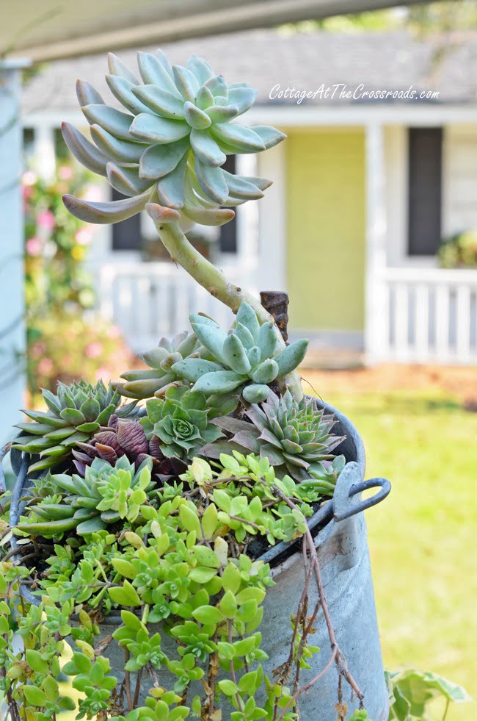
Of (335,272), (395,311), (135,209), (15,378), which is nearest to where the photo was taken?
(135,209)

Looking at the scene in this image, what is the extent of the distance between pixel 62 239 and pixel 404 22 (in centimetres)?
694

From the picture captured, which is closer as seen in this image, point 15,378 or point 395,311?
point 15,378

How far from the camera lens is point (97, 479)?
34.1 inches

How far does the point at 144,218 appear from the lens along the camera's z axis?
11.1 m

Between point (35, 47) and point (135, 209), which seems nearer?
point (135, 209)

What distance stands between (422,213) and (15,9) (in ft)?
28.1

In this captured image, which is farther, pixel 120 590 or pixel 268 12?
pixel 268 12

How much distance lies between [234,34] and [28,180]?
3.91 meters

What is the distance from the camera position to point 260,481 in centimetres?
84

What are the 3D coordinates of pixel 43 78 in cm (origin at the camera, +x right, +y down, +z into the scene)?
(-289, -417, 1192)

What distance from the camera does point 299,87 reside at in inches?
406

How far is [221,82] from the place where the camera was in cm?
93

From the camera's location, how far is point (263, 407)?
2.96 ft

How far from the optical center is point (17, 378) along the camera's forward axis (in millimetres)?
3387

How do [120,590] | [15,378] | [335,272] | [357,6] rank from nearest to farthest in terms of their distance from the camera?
[120,590] → [357,6] → [15,378] → [335,272]

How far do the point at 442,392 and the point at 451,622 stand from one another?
4.90m

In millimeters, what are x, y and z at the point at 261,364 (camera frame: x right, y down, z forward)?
(27, 4, 923)

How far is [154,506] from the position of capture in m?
0.89

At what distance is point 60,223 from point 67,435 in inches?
261

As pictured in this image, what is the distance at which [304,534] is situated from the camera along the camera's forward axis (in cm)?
81

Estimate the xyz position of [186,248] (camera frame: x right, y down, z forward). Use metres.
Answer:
(-0.06, -0.14, 1.00)

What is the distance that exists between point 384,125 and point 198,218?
10191mm
